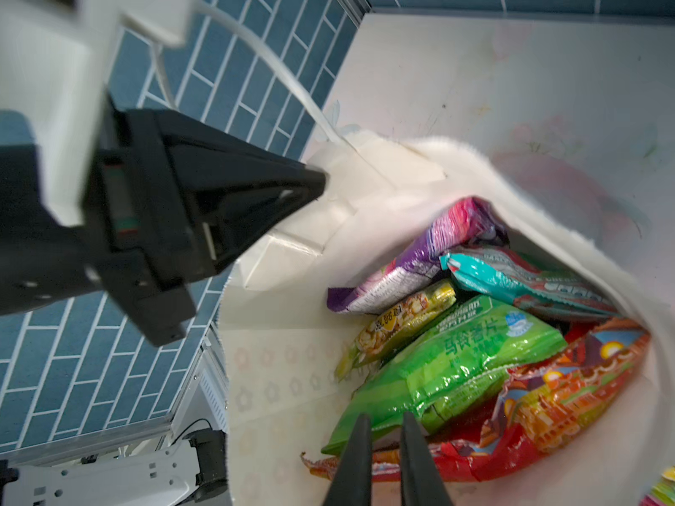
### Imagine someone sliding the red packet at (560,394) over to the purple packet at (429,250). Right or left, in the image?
left

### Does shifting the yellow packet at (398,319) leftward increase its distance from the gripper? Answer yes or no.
no

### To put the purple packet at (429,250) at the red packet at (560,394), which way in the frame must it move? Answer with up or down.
down

